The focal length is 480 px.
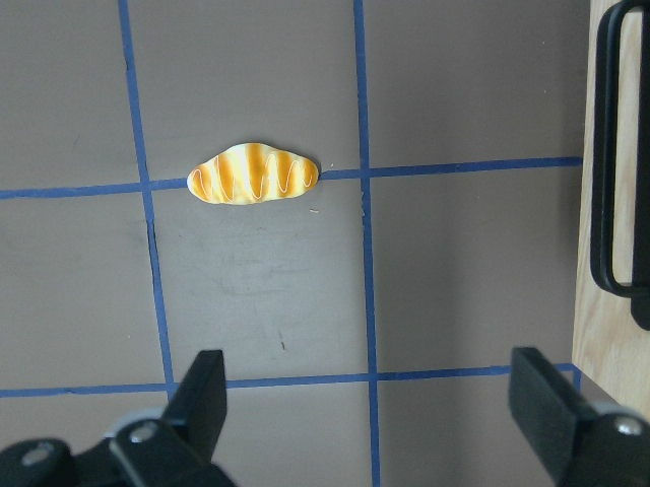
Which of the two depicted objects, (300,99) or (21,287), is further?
(21,287)

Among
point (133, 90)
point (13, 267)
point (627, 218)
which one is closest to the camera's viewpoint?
point (627, 218)

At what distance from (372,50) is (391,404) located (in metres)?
0.400

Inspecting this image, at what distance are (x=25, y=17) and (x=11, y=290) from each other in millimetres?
297

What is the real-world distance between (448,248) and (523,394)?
404 millimetres

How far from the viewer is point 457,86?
1.624ft

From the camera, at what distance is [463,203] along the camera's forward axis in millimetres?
519

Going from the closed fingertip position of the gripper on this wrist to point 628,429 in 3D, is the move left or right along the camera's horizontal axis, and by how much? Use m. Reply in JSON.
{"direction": "right", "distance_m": 0.048}

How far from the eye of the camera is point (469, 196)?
0.517m

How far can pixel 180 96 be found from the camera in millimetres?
499

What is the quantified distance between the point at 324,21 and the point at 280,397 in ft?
1.382

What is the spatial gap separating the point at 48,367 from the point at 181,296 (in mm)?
186

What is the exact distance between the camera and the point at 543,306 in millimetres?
541

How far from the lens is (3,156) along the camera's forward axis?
0.513m

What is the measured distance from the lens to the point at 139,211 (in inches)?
20.59

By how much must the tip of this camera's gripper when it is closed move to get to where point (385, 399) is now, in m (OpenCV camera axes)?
(0.051, 0.149, 0.406)

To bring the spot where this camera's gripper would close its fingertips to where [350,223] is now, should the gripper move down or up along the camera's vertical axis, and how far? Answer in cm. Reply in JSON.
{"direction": "up", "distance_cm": 5.9}

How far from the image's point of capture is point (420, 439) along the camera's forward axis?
575 millimetres

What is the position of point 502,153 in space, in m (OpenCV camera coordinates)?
(0.181, -0.094, 0.508)

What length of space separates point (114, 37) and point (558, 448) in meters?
0.535

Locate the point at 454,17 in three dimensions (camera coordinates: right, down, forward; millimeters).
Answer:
(123, -228, 482)

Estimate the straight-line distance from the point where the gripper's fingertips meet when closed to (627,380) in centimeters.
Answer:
35.9

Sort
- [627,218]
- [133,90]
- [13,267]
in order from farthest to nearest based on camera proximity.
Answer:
[13,267] > [133,90] > [627,218]

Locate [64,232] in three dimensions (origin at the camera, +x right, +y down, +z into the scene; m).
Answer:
(-0.299, -0.010, 0.528)

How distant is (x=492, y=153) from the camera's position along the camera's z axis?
0.508 meters

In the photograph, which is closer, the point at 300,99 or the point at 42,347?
the point at 300,99
